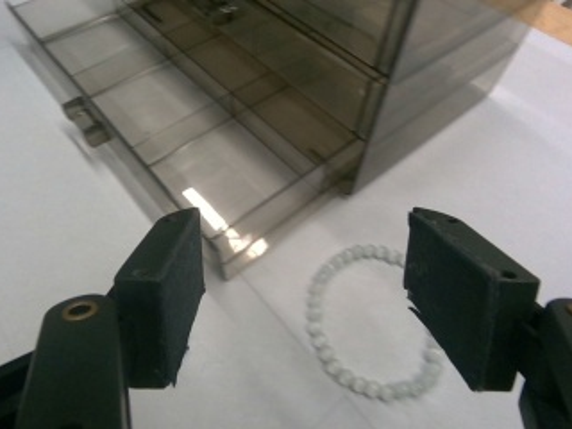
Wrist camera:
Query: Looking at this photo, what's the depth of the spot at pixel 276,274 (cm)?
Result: approximately 17.5 centimeters
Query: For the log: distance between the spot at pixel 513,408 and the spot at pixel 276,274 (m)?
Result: approximately 0.106 meters
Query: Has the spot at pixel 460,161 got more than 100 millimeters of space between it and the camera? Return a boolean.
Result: true
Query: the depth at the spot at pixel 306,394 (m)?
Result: approximately 0.148 meters
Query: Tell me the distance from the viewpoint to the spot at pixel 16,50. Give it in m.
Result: approximately 0.254 meters
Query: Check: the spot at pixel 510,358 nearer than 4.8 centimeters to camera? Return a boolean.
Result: false
